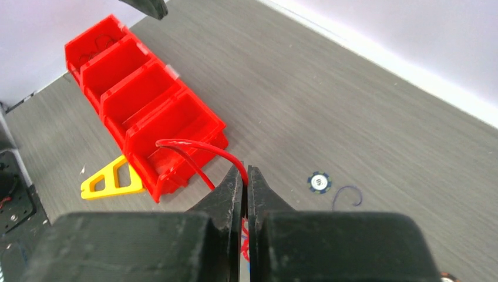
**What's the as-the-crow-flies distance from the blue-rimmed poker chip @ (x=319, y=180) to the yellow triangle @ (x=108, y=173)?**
around 16.1 inches

